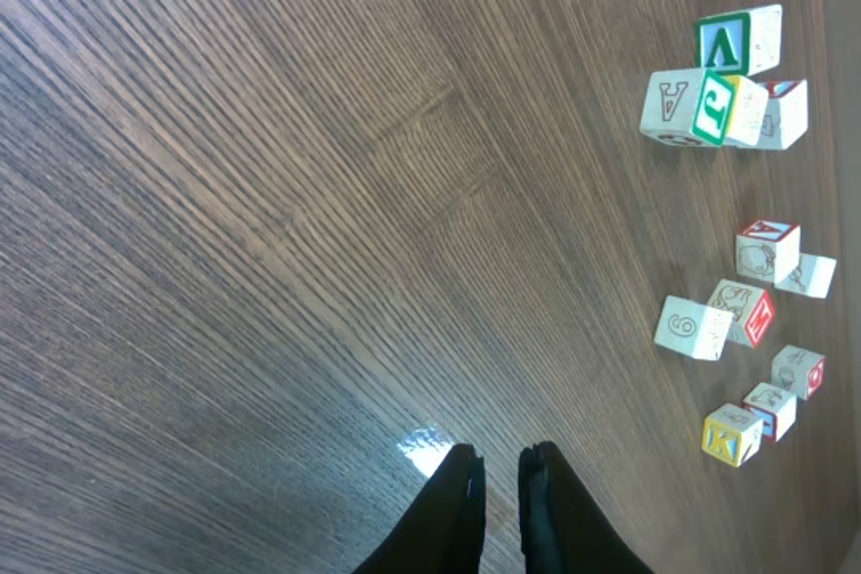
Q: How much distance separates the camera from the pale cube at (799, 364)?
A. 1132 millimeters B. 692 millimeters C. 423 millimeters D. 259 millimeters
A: C
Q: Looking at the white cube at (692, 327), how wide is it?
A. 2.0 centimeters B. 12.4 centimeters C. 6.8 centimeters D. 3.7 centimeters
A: D
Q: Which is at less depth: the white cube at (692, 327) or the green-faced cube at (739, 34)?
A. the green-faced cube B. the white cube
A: A
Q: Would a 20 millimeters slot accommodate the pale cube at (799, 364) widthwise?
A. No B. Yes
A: A
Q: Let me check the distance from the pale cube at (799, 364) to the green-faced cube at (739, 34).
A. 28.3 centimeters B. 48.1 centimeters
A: A
